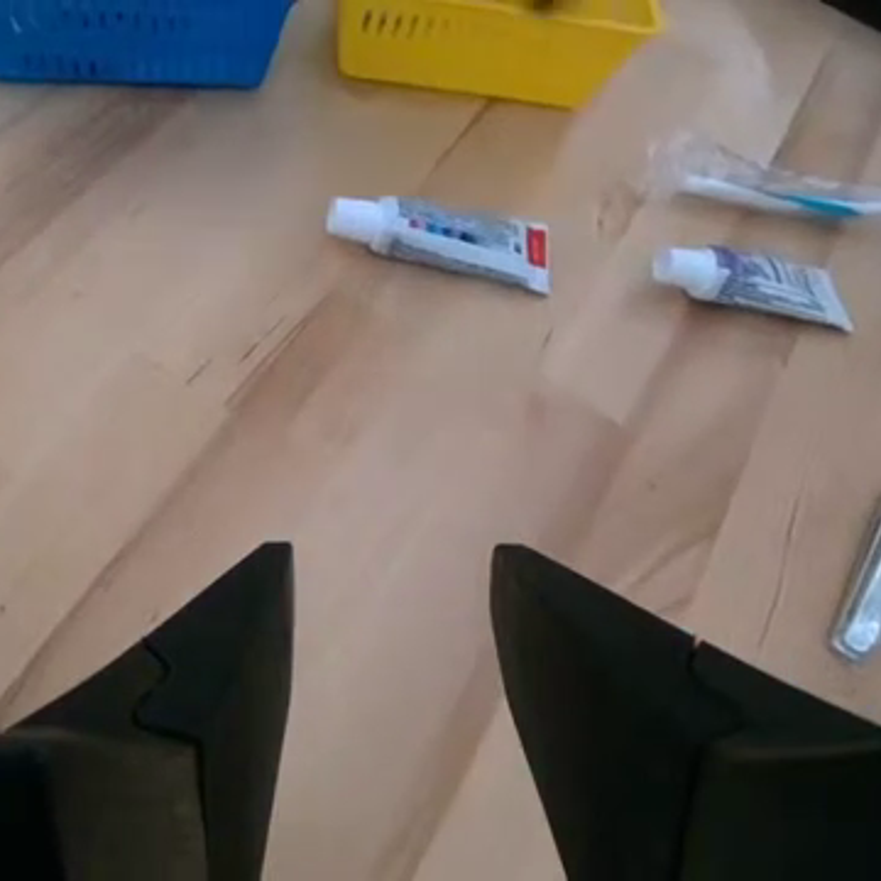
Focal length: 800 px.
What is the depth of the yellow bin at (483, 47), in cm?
37.4
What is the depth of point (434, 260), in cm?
34.1
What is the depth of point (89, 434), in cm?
29.1
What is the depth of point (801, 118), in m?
0.430
